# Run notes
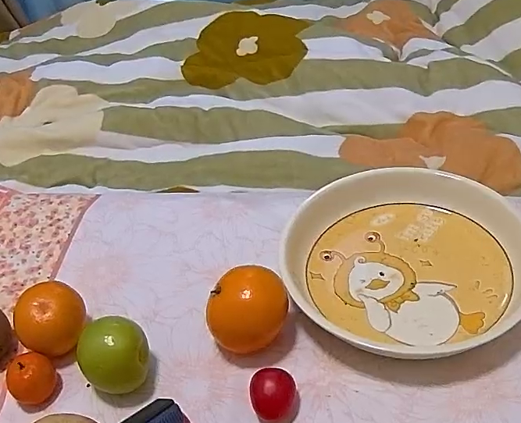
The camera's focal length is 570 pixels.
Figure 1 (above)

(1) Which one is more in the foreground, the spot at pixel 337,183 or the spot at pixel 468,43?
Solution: The spot at pixel 337,183
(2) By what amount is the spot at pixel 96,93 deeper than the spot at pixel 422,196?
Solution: About 0.617 meters
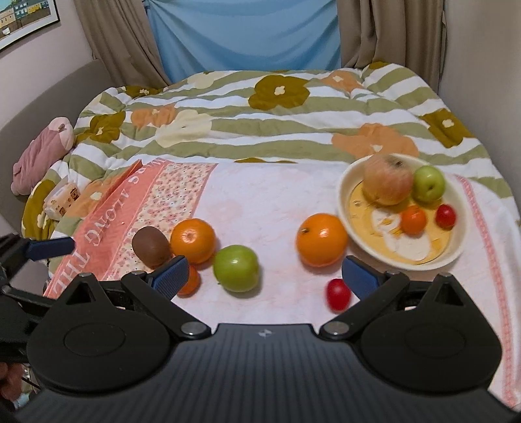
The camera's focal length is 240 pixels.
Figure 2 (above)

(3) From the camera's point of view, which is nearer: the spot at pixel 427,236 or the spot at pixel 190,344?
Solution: The spot at pixel 190,344
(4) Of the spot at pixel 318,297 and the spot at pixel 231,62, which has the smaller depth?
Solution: The spot at pixel 318,297
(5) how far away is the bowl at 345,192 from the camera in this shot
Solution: About 0.322 meters
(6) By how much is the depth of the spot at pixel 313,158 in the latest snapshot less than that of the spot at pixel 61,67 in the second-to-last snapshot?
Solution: 0.500 meters
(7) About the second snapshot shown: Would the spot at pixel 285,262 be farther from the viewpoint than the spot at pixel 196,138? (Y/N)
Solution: N
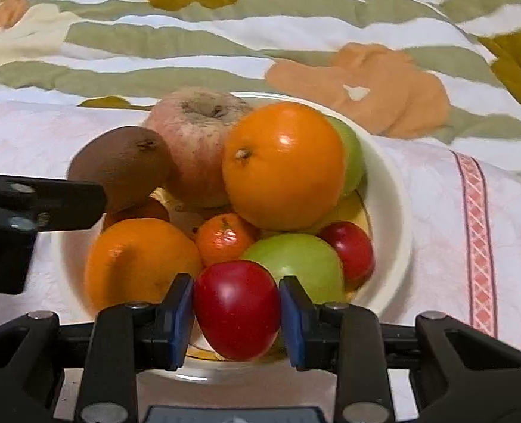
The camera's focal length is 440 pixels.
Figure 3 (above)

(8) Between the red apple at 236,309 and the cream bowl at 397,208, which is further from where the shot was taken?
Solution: The cream bowl
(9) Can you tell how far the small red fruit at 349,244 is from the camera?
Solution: About 0.223 meters
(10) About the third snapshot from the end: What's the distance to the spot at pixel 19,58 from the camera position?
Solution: About 1.329 meters
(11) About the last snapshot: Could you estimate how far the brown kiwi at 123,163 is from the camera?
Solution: About 0.195 meters
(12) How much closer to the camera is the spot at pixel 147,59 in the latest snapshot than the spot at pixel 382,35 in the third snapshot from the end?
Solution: 0.447 meters
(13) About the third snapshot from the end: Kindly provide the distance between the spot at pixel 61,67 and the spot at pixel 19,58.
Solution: About 0.238 meters
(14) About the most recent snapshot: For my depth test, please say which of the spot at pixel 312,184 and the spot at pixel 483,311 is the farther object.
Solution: The spot at pixel 483,311
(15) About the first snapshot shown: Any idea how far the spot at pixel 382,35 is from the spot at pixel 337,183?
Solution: About 0.795 meters
